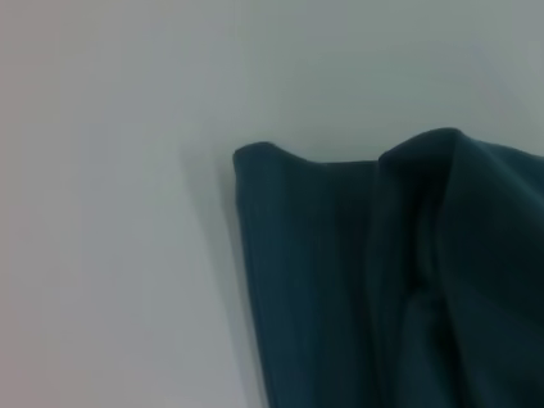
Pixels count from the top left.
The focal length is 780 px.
Looking through the camera, the surface at column 64, row 388 is about 7.9 inches away.
As for the surface at column 239, row 336 and the surface at column 424, row 186, the farther away is the surface at column 424, row 186.
Judging by eye, the surface at column 190, row 384 is 8.2 inches from the camera.
The distance from the surface at column 190, row 384 to the surface at column 239, row 336 is 0.8 inches.
Judging by eye, the surface at column 7, row 135 is 9.2 inches from the camera.
The distance from the camera to the surface at column 87, row 72 is 10.0 inches.
